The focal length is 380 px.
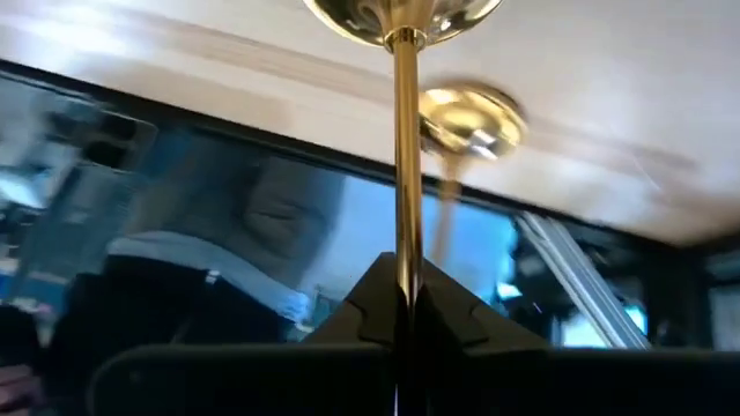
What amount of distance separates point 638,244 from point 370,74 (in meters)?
0.250

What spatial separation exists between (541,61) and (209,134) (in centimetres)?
24.0

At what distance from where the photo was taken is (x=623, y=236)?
11.28 inches

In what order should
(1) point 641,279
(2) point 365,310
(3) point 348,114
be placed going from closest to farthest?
(2) point 365,310, (3) point 348,114, (1) point 641,279

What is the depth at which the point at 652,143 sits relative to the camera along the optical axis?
0.188 meters

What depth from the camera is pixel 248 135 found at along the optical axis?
284 millimetres

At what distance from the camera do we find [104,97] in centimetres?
27.8

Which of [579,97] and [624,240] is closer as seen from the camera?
[579,97]

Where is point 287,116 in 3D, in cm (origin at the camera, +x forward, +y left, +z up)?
(25.0, 5.5, 6.0)

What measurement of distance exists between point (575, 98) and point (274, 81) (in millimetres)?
159

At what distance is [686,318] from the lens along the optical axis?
0.857 feet

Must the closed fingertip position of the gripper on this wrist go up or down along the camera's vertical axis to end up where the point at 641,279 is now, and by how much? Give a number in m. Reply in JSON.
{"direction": "down", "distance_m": 0.039}

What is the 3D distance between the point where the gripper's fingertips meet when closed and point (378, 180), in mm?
193

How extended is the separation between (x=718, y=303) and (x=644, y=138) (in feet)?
0.558

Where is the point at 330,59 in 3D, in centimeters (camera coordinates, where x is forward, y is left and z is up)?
(19.0, 2.0, 7.4)

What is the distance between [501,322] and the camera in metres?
0.066

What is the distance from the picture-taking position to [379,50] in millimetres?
176

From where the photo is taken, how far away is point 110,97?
10.93 inches

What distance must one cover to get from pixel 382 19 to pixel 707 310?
1.026ft

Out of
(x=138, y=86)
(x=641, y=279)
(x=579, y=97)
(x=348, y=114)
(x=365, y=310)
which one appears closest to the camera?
(x=365, y=310)

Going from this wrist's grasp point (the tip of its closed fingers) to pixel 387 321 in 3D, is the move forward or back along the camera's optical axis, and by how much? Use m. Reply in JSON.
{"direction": "back", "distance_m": 0.043}

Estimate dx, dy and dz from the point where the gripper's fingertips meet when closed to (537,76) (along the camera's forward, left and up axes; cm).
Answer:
(5.8, -6.5, 7.6)

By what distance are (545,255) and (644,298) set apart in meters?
0.078

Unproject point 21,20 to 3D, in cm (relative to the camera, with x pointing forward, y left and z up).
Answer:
(22.4, 20.9, 11.1)

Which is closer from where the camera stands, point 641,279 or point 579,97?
point 579,97

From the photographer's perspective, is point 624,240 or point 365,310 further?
point 624,240

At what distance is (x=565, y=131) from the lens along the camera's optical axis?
19.6 cm
